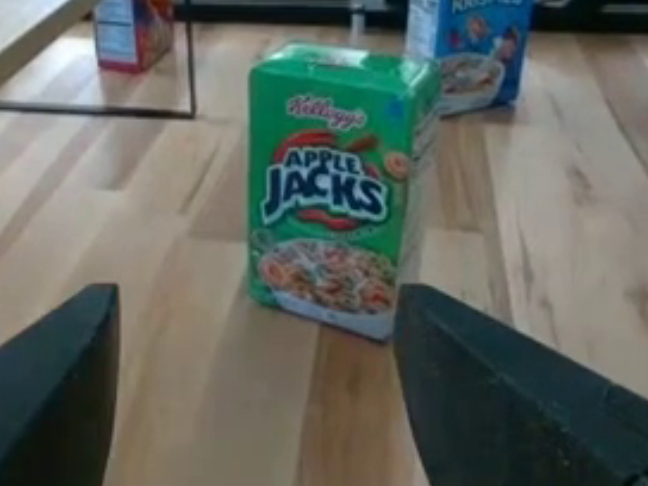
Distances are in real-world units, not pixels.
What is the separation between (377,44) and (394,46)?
0.050 ft

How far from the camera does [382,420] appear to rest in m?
0.325

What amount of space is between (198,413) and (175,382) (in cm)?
2.1

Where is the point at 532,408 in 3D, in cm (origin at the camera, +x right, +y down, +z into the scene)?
(1.9, 1.5, 7.6)

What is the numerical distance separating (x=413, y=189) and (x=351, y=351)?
0.083 metres

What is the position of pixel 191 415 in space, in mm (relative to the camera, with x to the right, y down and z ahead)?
(-56, 72, 322)

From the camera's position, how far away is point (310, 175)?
33.1cm

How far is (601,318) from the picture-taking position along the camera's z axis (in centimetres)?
38.5

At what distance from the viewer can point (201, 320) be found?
37.3 cm

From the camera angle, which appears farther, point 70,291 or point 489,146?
point 489,146

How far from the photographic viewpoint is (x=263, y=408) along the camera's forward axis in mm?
328

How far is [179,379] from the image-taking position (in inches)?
13.33

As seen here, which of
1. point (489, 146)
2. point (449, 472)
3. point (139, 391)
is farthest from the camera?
point (489, 146)

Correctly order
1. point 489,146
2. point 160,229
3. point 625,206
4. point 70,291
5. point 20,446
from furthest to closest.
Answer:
point 489,146
point 625,206
point 160,229
point 70,291
point 20,446

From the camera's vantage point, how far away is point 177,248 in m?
0.420

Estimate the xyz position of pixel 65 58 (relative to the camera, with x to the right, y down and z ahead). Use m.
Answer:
(-0.232, -0.165, 0.658)

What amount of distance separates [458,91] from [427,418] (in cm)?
48.7

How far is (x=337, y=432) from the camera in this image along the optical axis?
319mm

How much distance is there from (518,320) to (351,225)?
0.330 ft

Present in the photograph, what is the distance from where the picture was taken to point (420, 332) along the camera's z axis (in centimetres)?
10.0

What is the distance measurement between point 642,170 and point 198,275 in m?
0.285

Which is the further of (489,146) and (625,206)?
(489,146)

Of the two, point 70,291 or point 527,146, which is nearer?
point 70,291
